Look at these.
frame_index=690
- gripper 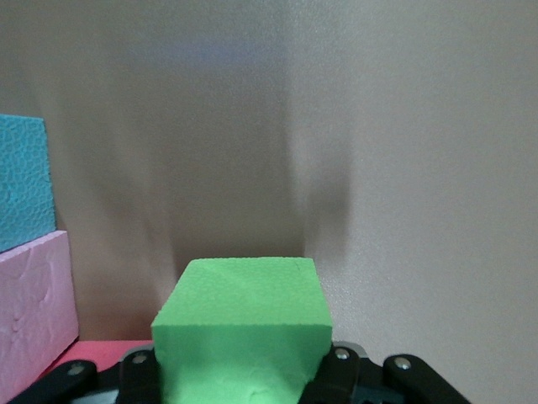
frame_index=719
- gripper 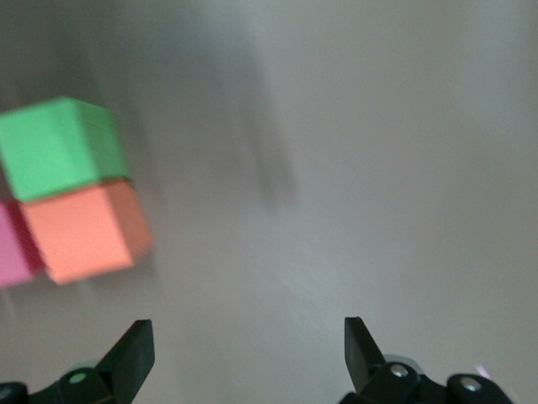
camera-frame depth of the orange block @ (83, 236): 23.1 cm
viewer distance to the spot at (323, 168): 29.9 cm
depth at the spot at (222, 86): 28.4 cm
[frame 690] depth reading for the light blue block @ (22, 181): 15.2 cm
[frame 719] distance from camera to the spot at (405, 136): 29.9 cm
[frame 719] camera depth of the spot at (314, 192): 30.1 cm
